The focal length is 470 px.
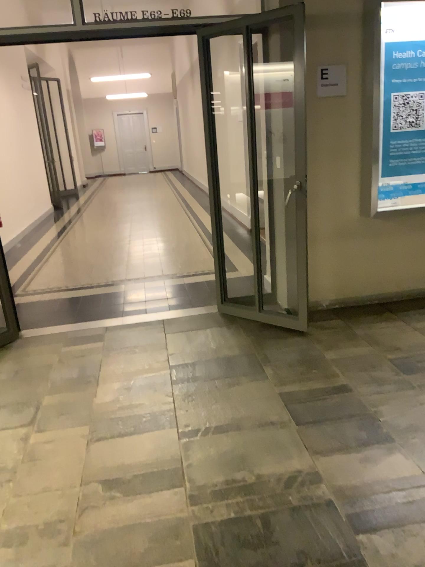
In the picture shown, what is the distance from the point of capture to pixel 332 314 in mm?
3779

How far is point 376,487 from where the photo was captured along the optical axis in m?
1.96

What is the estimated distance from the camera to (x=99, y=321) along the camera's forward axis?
12.9 feet

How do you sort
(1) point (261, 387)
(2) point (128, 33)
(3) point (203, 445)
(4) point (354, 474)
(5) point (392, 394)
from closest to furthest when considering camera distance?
1. (4) point (354, 474)
2. (3) point (203, 445)
3. (5) point (392, 394)
4. (1) point (261, 387)
5. (2) point (128, 33)

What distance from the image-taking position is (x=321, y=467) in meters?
2.10

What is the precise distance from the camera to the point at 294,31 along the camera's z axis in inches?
112

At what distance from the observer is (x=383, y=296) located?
3861mm

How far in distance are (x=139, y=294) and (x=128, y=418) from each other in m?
2.07

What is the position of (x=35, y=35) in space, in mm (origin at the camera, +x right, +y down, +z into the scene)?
(-1196, -1641, 3207)

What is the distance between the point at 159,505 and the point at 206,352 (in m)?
1.40

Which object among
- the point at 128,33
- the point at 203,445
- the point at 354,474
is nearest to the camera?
the point at 354,474

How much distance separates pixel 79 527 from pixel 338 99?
10.1 feet

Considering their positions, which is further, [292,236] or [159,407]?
[292,236]

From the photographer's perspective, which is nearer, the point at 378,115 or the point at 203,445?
the point at 203,445

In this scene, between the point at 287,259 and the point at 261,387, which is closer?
the point at 261,387

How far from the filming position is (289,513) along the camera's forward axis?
1.86 m

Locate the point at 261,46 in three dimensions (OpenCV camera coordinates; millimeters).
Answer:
(360, -1671, 3422)

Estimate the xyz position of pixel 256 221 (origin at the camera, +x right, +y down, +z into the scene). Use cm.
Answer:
(33, -41, 343)

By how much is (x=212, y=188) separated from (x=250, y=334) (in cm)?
113

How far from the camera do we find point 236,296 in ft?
13.4

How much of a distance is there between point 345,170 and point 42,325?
2.71 m

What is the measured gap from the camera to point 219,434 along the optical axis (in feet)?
7.82

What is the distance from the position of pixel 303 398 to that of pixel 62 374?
5.15 ft
